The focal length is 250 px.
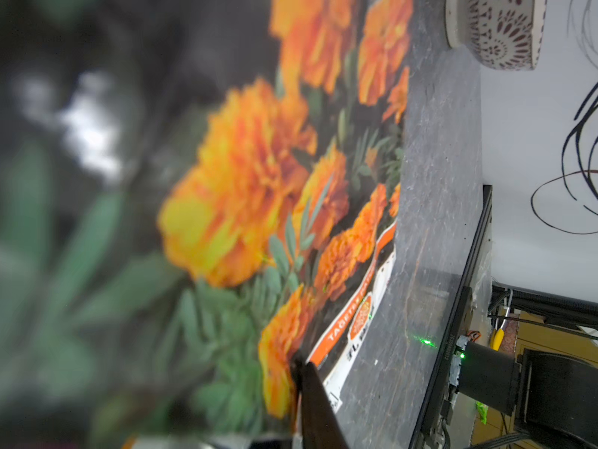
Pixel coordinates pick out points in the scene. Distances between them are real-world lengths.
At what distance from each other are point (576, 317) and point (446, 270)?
460 millimetres

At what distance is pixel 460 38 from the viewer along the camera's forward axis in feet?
0.721

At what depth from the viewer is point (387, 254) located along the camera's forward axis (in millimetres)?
173

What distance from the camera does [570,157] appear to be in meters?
0.383

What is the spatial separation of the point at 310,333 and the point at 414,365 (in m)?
0.202

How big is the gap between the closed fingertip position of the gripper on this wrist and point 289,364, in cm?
0.4

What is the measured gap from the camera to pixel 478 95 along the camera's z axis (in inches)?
13.22

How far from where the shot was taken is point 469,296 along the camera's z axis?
36.5 cm

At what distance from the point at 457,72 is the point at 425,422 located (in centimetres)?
35.6

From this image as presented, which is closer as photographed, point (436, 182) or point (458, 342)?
point (436, 182)

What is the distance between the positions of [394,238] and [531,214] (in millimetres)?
456

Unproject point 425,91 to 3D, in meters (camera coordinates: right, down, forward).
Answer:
(0.102, -0.100, 0.204)

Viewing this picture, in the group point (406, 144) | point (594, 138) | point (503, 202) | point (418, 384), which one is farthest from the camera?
point (503, 202)

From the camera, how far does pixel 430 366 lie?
29.3cm

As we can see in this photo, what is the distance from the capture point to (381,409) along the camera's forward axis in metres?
0.199

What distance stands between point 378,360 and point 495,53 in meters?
0.239

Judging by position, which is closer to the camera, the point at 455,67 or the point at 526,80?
the point at 455,67

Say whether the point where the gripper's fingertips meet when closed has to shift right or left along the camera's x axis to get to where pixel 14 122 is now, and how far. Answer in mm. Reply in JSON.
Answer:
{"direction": "left", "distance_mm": 44}

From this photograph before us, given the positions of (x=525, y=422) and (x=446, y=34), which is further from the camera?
(x=525, y=422)

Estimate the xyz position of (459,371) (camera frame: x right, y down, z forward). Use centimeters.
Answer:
(20.5, 17.5, 31.9)

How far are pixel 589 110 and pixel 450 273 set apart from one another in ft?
0.925

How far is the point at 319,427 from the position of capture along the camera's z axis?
65 mm

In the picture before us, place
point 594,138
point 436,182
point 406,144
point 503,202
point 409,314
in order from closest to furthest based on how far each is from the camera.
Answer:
1. point 406,144
2. point 409,314
3. point 436,182
4. point 594,138
5. point 503,202

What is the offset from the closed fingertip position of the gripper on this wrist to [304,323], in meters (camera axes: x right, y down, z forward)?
(0.003, -0.014, 0.006)

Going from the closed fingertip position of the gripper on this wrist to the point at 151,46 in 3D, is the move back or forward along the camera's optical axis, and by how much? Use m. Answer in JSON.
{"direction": "back", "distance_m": 0.049}

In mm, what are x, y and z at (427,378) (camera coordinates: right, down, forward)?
(150, 167, 291)

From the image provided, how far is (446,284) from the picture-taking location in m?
0.310
